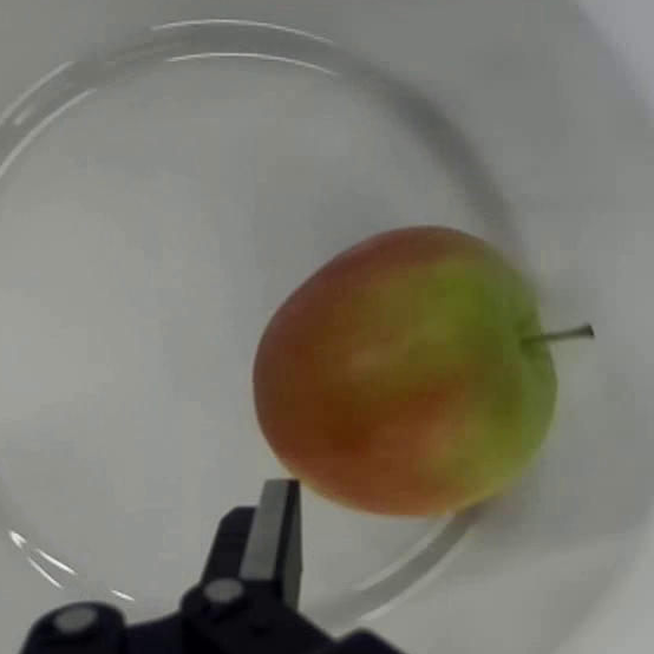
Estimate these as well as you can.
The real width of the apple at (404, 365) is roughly 0.069 m.
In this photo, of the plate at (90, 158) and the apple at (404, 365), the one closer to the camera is the apple.
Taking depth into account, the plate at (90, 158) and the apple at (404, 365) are 0.119 m apart.
